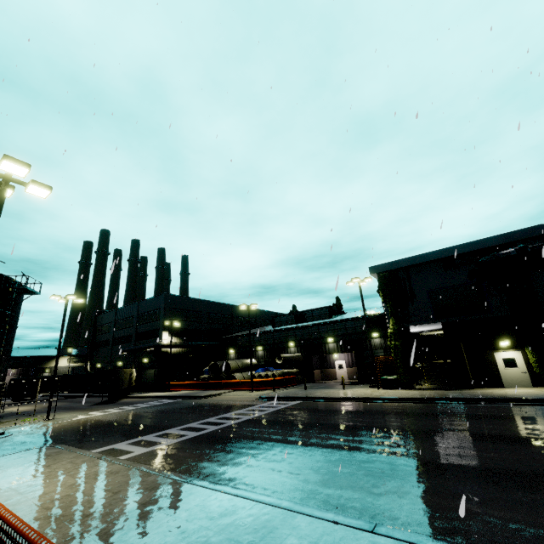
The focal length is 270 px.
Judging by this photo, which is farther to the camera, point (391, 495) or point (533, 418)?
point (533, 418)

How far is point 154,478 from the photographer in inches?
308

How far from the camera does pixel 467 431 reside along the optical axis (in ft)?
35.7

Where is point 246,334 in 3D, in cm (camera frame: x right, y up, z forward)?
(-414, -1032, 4494)

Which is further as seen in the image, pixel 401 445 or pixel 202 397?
pixel 202 397

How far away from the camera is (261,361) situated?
1671 inches

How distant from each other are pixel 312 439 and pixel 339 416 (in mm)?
4604

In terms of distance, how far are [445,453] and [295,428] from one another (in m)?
6.70

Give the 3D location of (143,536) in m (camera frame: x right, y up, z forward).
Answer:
(-2.43, -4.99, 5.12)

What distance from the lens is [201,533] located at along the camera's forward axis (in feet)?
16.7

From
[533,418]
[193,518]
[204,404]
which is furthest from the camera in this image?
[204,404]

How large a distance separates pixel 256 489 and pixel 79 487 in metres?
5.00

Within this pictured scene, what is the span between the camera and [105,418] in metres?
21.0

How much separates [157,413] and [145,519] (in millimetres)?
18114

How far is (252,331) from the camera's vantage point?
49.4 m

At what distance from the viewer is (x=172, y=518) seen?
5.66m

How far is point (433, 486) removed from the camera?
6.71 meters

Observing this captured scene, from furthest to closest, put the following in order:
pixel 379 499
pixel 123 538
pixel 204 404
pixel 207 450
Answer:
pixel 204 404 > pixel 207 450 > pixel 379 499 > pixel 123 538

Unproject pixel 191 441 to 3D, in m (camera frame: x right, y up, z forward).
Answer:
(-3.71, -7.82, 12.55)

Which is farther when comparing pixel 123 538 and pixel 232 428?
pixel 232 428

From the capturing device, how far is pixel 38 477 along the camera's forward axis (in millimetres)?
8688

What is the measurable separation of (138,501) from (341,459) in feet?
19.8

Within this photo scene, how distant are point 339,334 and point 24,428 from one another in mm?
31376
